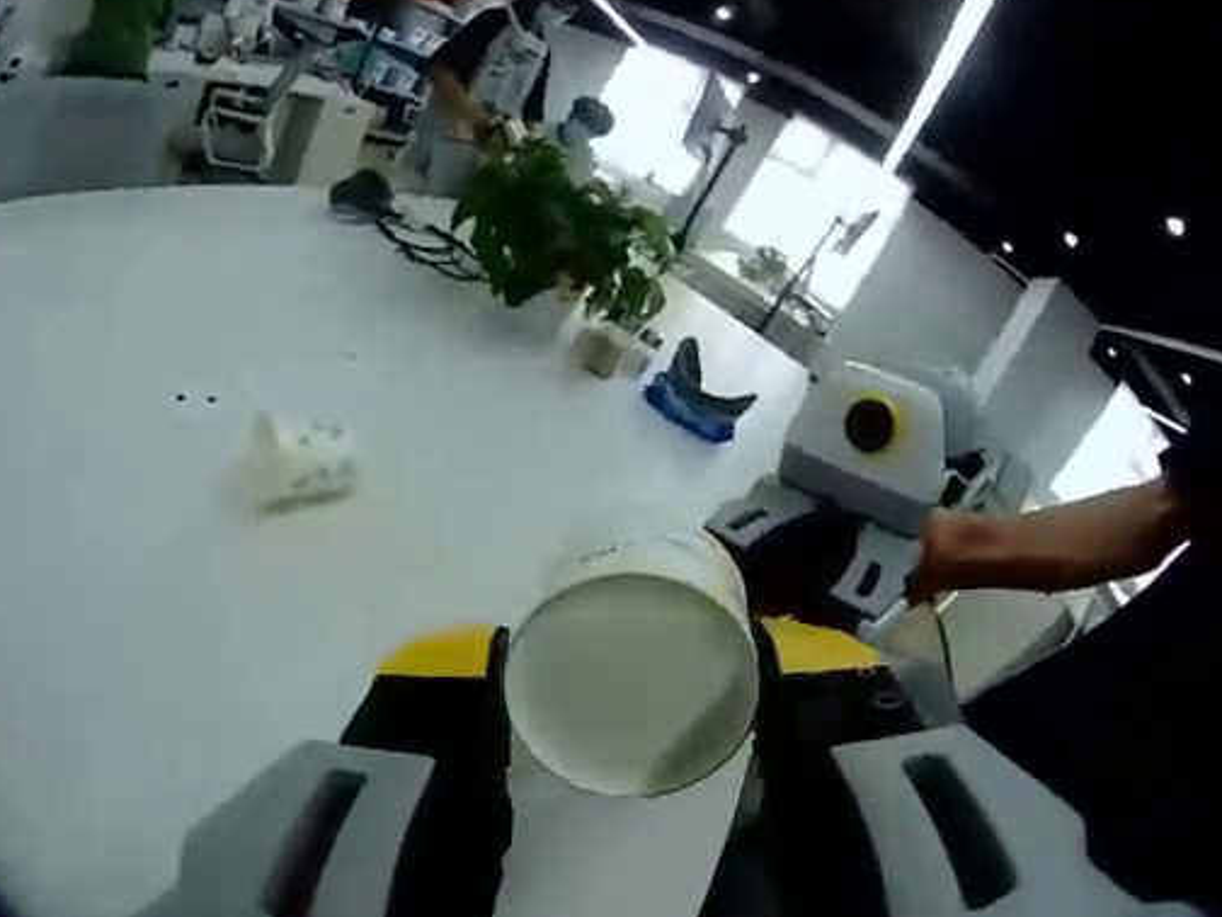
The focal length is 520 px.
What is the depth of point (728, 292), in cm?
354.0
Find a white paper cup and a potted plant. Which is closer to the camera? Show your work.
White paper cup: at (634, 668), depth ~ 8.7 cm
Potted plant: at (556, 238), depth ~ 72.2 cm
Compare the depths: 8.7 < 72.2
Closer: white paper cup
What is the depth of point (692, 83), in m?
5.09
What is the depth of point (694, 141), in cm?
202.6
